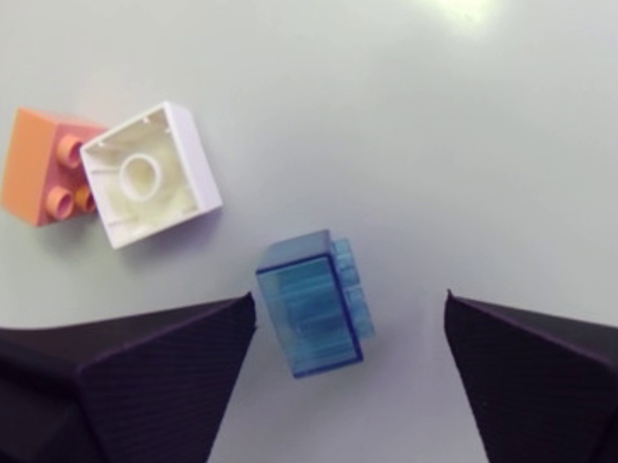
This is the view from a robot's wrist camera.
The distance from the orange brick near 48,169 to the spot at 312,96 is 3.2in.
The straight-line distance between the white brick near 154,177 and the translucent blue brick near 315,302 is 2.2in.
The spot at 501,213 is at a depth of 4.6in.
Between the spot at 138,419 and the orange brick near 48,169, the more distant from the lens is the orange brick near 48,169.
The range from the camera to the translucent blue brick near 315,302 is 3.7in.
Of the spot at 312,96 and the spot at 213,320, the one sitting further away is the spot at 312,96.
